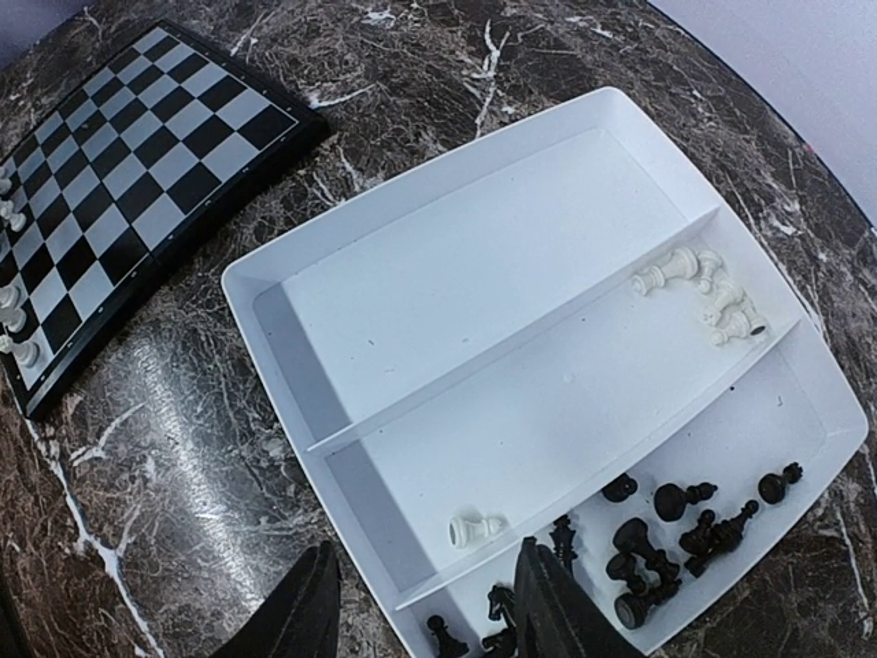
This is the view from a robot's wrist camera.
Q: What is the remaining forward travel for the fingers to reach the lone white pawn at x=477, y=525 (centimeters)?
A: 8.8 cm.
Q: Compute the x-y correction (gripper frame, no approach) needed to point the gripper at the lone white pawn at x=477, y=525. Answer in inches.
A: Right by 0.9 in, then down by 3.5 in.
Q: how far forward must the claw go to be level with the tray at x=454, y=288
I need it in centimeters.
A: 17.5 cm.
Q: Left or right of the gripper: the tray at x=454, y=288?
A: Right.
